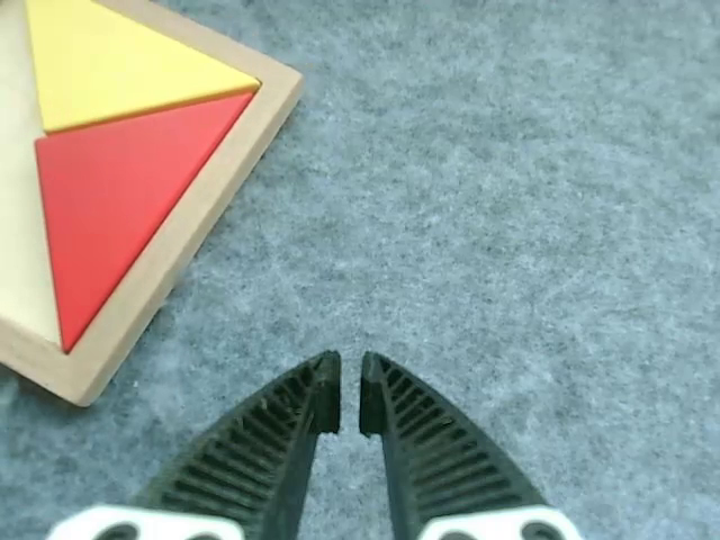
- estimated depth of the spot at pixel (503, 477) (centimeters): 8.6
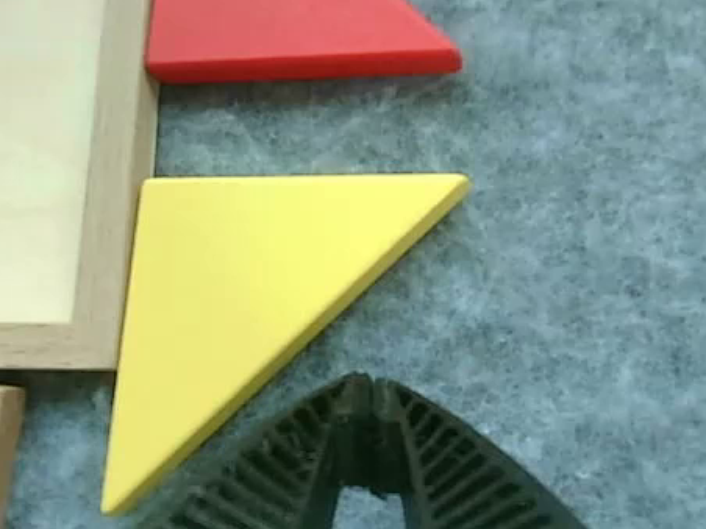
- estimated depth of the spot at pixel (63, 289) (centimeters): 15.8
